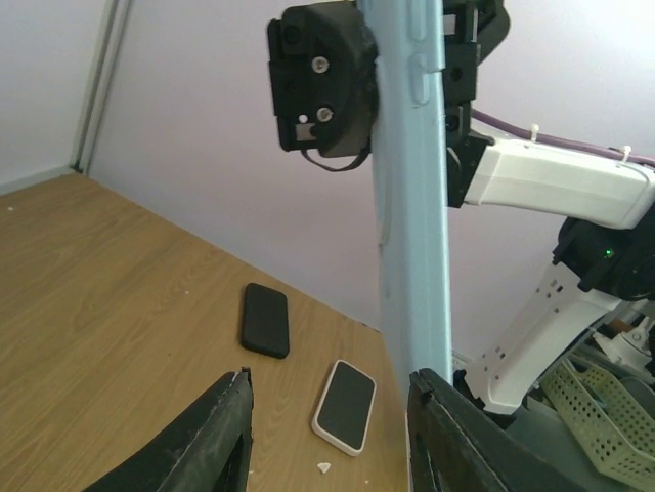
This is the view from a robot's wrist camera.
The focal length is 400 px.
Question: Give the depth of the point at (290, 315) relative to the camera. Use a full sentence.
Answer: The point at (290, 315) is at a depth of 0.700 metres.

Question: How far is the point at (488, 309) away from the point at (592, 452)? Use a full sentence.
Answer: Between the point at (488, 309) and the point at (592, 452), the distance is 0.328 metres.

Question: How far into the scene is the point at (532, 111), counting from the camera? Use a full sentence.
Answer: The camera is separated from the point at (532, 111) by 0.655 metres.

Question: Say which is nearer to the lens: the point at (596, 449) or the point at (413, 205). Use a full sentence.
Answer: In the depth comparison of the point at (596, 449) and the point at (413, 205), the closer one is the point at (413, 205).

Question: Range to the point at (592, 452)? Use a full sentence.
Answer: The z-distance from the camera to the point at (592, 452) is 0.764 metres.

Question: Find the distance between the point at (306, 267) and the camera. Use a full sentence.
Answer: In camera coordinates, the point at (306, 267) has a depth of 0.822 metres.

